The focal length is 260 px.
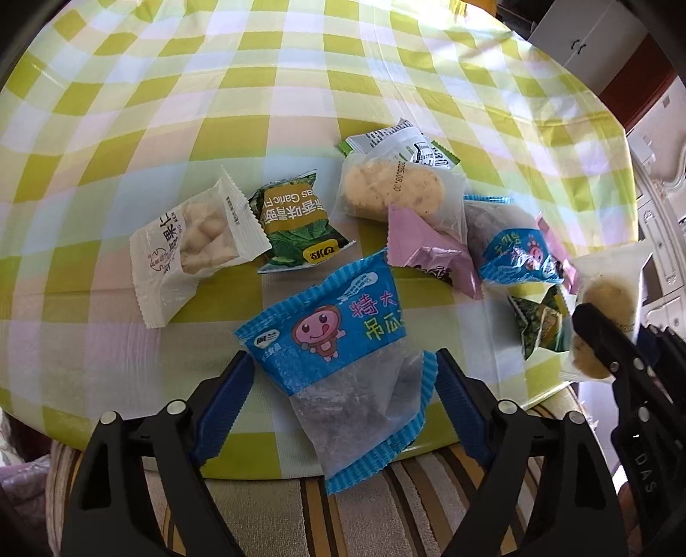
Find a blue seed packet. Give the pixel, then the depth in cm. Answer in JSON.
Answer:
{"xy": [339, 326], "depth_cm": 9.8}

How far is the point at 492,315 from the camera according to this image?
0.159 meters

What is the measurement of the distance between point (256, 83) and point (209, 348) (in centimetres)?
24.1

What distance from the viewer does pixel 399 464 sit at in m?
0.118

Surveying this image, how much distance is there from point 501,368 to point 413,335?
7.3 cm

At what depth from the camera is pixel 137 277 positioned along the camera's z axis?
0.111 m

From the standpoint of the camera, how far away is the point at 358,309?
4.06 inches

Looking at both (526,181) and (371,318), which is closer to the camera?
(371,318)

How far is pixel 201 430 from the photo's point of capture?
0.061 m

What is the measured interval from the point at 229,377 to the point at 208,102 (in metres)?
0.228

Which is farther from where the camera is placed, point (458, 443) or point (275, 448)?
point (458, 443)

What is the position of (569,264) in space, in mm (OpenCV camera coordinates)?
(208, -20, 178)

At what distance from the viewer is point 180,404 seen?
0.220 feet

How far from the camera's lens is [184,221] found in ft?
0.385

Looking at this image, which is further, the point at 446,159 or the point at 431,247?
the point at 446,159

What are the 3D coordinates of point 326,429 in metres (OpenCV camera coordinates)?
(-0.006, 0.053, 0.088)

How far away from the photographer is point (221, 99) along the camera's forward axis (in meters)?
0.175

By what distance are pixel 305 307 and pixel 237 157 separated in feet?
0.405
